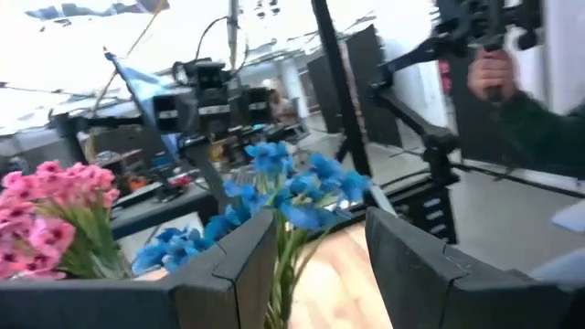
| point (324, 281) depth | 617 mm. |
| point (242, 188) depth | 258 mm. |
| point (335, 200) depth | 258 mm. |
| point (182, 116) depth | 461 mm. |
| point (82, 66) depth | 3457 mm. |
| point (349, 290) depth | 570 mm. |
